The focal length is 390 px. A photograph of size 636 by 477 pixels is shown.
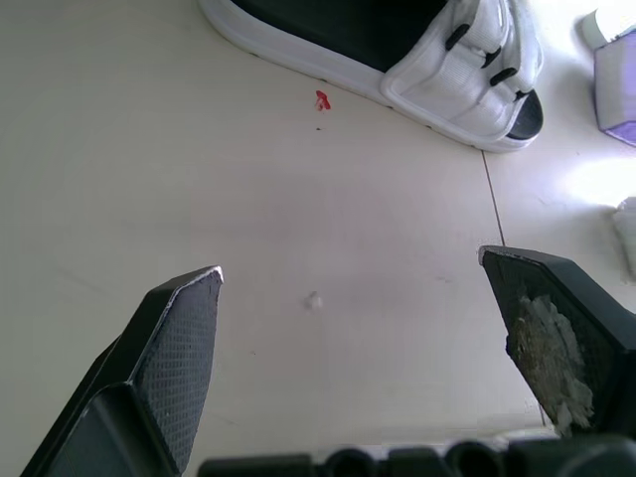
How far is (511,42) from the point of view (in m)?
0.240

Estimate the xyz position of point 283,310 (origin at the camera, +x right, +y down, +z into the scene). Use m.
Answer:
(-0.018, 0.034, 0.188)

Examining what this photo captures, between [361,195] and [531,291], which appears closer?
[531,291]

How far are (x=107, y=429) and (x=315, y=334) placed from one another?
0.138 metres

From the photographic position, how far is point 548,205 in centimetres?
30.6

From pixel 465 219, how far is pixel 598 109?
0.243 m

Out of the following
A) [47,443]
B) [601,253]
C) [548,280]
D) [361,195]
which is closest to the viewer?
[47,443]

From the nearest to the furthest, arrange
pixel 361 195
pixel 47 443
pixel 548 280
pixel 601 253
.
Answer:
pixel 47 443 → pixel 548 280 → pixel 361 195 → pixel 601 253

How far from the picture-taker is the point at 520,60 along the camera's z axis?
0.781 feet

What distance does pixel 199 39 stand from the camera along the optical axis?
0.205 metres

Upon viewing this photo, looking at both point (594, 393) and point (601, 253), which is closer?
point (594, 393)

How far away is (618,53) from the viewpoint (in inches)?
14.85

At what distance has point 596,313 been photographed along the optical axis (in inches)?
2.51

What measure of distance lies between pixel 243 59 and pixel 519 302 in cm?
19.4

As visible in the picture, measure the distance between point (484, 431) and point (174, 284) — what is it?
210mm

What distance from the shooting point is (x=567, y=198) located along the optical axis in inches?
12.67

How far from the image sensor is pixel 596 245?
325 millimetres

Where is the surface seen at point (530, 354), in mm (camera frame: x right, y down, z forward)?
(44, 24, 80)

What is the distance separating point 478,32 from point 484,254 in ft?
0.605

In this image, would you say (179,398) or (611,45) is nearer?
(179,398)

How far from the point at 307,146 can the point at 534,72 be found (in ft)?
0.528

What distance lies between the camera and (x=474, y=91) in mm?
255

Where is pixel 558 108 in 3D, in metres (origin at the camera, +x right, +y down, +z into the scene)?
(0.220, -0.120, 0.354)
